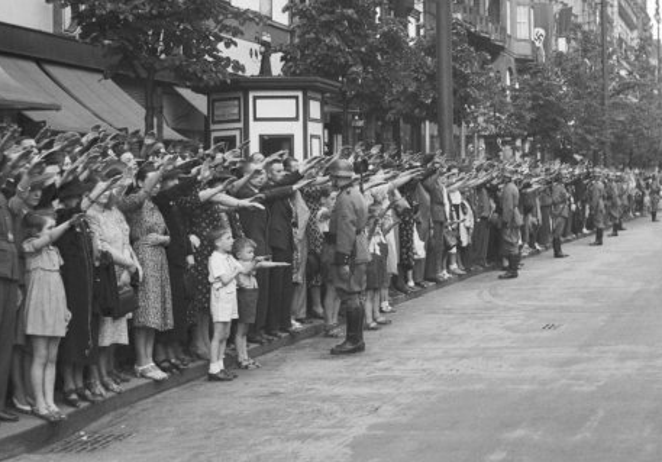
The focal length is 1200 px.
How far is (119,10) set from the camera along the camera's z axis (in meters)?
15.5

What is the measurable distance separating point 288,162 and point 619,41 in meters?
54.0

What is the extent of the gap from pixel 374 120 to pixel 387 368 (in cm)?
1915

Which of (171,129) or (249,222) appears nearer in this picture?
(249,222)

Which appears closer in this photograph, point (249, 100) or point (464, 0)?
point (249, 100)

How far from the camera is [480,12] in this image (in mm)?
50463

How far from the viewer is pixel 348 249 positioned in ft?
41.9

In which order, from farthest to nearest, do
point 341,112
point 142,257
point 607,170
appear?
1. point 607,170
2. point 341,112
3. point 142,257

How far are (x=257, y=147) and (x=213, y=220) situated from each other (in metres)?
9.24

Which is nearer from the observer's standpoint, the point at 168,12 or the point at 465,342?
the point at 465,342

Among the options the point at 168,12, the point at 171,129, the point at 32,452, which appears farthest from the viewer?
the point at 171,129

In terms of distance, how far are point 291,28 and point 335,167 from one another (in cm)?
1465

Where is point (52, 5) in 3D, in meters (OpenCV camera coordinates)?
(-4.55, -3.70, 19.60)

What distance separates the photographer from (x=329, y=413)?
916cm

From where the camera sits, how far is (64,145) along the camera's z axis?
955 centimetres

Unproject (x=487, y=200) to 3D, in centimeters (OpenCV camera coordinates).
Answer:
(304, -59, 2331)

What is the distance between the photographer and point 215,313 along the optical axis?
1095 centimetres

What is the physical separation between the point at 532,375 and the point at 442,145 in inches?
505

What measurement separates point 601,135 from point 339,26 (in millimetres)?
25535

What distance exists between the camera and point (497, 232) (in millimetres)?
24432

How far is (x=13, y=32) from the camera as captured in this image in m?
18.4

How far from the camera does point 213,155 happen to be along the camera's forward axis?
462 inches

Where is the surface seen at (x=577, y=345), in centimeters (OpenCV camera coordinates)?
(254, 118, 1241)
